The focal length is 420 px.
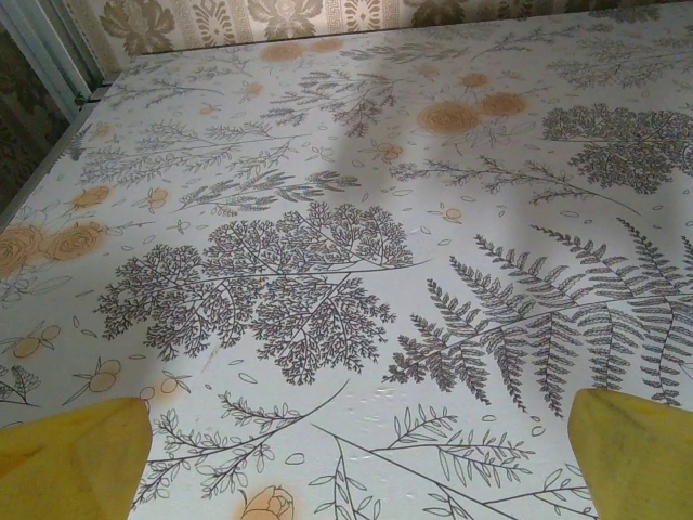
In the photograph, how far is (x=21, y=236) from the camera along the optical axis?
246 mm

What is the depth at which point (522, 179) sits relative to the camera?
9.35 inches

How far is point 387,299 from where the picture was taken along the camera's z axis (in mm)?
193

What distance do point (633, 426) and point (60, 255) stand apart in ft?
0.88

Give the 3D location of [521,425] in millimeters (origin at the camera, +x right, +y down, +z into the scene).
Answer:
(62, 59, 152)

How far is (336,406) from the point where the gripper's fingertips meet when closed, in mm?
73

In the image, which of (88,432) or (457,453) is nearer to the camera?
(88,432)

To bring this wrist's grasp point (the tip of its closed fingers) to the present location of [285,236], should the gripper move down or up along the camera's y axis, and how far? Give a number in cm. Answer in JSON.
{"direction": "up", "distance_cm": 4.7}

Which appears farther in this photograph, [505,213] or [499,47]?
[499,47]

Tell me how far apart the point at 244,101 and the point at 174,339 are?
210 millimetres

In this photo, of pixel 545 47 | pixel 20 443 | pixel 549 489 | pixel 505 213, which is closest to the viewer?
pixel 20 443

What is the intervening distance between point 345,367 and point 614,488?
0.351ft

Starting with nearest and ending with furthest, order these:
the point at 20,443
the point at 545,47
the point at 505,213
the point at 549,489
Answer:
the point at 20,443 → the point at 549,489 → the point at 505,213 → the point at 545,47

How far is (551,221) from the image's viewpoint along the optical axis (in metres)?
0.21

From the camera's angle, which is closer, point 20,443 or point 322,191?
point 20,443

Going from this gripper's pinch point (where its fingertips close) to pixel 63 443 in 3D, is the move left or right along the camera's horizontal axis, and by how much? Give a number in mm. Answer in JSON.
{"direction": "left", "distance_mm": 51}

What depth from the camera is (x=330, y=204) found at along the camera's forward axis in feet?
0.78

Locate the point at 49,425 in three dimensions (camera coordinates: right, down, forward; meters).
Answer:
(-0.056, 0.031, 0.078)

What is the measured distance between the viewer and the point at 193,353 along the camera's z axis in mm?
184

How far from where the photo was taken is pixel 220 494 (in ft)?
0.48

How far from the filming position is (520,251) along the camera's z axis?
8.01 inches

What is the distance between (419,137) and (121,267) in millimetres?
193

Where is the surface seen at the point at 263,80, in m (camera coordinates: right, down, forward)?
(-0.071, -0.148, 0.346)

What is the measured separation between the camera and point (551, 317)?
0.587ft

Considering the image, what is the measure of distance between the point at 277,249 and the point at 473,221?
0.338 ft

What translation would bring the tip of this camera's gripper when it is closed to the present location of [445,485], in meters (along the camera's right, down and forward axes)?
(0.030, 0.042, 0.048)

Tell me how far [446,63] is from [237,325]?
270 mm
